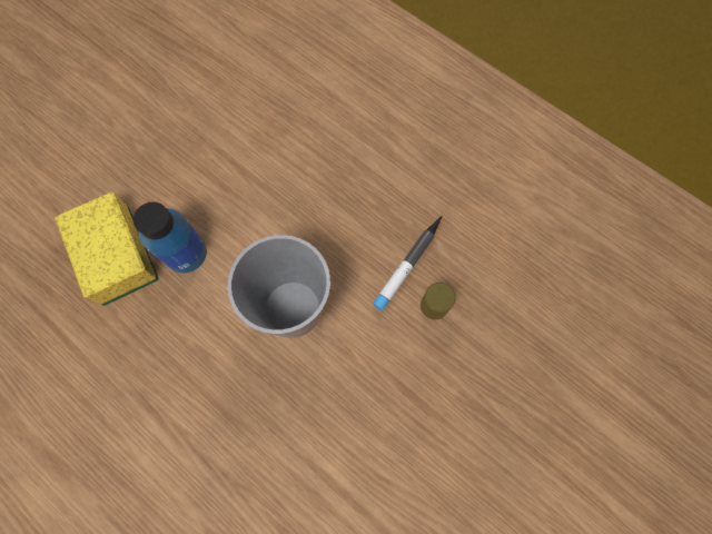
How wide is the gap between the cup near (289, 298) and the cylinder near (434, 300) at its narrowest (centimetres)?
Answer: 9.2 cm
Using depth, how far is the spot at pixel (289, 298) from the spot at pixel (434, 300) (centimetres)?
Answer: 14.1 cm
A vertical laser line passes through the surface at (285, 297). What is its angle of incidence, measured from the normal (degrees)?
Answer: 0°
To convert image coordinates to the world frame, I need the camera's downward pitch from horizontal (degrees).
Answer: 72°
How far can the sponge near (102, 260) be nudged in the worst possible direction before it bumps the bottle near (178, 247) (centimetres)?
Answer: 1.2 cm
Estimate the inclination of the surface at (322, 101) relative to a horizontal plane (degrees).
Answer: 0°
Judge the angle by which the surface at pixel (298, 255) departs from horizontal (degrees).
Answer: 82°
